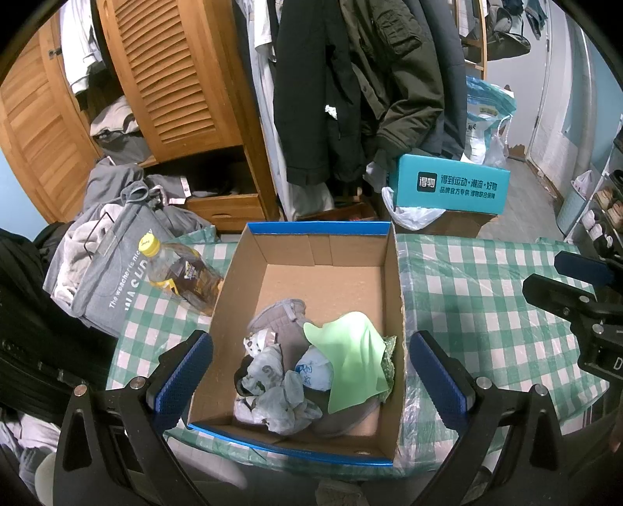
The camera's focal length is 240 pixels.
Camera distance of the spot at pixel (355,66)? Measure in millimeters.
The spot at pixel (355,66) sits about 442 millimetres away.
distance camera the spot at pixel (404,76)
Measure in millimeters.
The spot at pixel (404,76) sits about 384 millimetres away.
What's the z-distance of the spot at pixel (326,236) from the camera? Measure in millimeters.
The camera is 361 millimetres from the spot at pixel (326,236).
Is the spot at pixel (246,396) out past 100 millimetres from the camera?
yes
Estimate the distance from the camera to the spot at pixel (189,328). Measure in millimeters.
It's 397 millimetres away.
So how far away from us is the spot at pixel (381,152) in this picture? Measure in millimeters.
Estimated at 519 millimetres.
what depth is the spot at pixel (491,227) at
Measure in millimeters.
883 millimetres or so.
